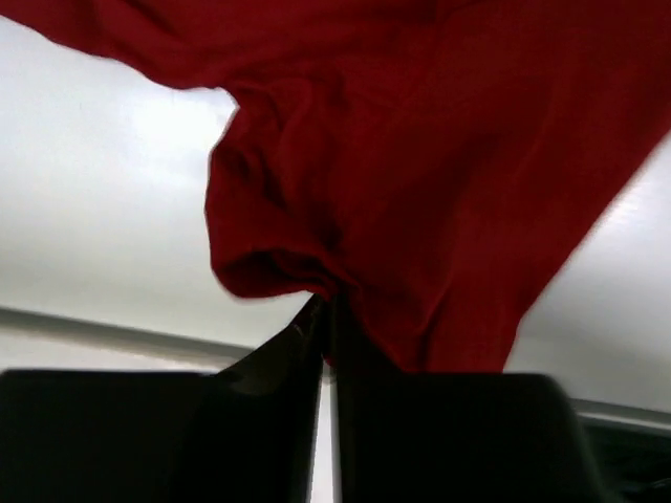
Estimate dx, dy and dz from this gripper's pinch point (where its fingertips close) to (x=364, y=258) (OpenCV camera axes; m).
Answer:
(0.013, -0.015, 0.011)

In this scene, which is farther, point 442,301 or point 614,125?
point 442,301

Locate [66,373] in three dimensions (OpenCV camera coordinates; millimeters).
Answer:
(-24, 11, 34)

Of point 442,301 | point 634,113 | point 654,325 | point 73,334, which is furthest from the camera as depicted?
point 73,334

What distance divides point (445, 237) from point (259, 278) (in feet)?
0.249

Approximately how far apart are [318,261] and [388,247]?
2.8cm

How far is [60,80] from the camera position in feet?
0.491

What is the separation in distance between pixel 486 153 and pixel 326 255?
0.225 feet

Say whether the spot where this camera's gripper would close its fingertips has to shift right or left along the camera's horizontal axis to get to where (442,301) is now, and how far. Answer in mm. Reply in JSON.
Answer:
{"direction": "right", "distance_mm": 46}

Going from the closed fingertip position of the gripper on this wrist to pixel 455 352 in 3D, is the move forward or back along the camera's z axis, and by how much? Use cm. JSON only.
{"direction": "forward", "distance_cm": 3.5}

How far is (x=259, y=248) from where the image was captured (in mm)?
154

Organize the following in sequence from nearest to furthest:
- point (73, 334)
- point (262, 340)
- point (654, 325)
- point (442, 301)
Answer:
point (262, 340)
point (442, 301)
point (654, 325)
point (73, 334)

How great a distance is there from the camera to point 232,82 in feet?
0.458

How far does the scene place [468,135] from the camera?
5.62 inches

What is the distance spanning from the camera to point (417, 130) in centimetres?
14.2

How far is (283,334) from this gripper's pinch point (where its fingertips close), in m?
0.047

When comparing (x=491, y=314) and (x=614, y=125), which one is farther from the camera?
(x=491, y=314)

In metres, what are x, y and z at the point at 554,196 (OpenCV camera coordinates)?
(0.078, -0.019, 0.152)

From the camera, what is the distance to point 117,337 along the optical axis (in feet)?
0.754

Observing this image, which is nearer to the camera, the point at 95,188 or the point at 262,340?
the point at 262,340

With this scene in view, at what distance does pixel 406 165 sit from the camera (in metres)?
0.148

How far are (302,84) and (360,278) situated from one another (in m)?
0.075

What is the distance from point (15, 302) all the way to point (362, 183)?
207mm

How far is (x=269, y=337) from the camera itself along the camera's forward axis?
0.331ft

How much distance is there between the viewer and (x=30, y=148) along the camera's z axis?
167 millimetres

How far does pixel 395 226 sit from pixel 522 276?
6.0cm

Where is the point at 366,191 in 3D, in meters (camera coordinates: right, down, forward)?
(0.008, -0.021, 0.153)
